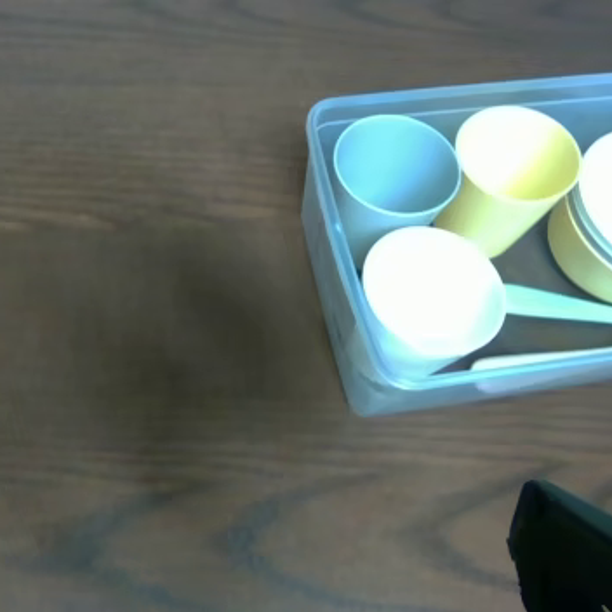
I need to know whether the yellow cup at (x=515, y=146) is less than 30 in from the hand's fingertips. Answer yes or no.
yes
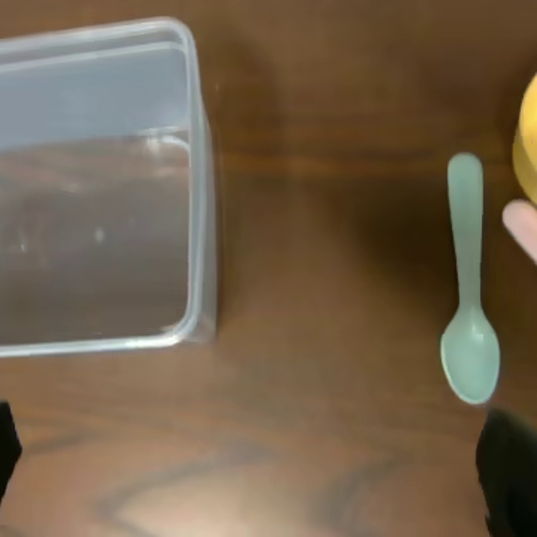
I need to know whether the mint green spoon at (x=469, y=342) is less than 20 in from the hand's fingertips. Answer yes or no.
yes
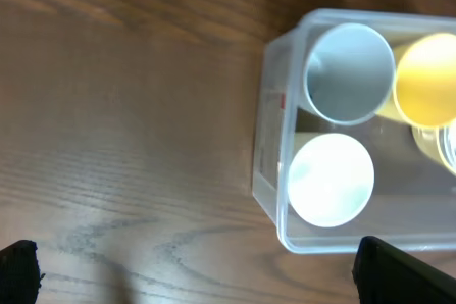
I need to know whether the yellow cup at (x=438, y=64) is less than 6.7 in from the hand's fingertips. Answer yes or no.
no
